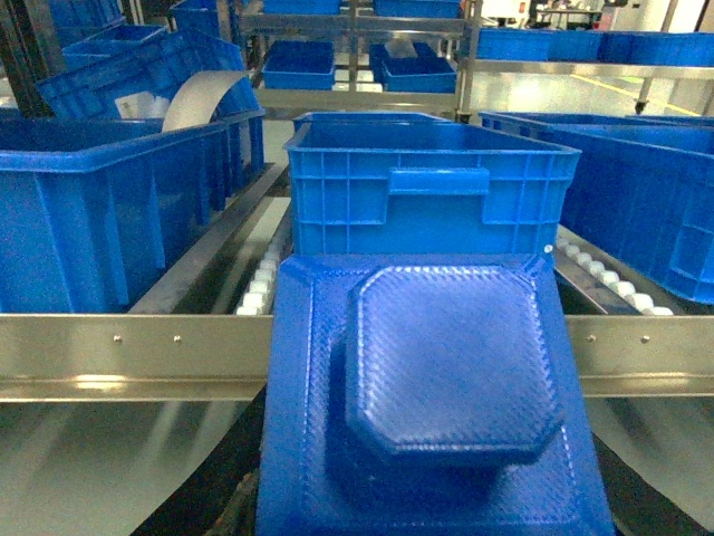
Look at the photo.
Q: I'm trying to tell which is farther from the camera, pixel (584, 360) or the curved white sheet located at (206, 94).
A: curved white sheet located at (206, 94)
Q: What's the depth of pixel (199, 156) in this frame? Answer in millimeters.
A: 684
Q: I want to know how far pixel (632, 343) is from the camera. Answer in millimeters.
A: 469
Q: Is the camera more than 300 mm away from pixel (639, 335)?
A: Yes.
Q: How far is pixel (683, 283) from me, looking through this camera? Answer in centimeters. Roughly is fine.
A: 52
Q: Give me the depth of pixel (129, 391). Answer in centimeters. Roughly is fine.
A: 46
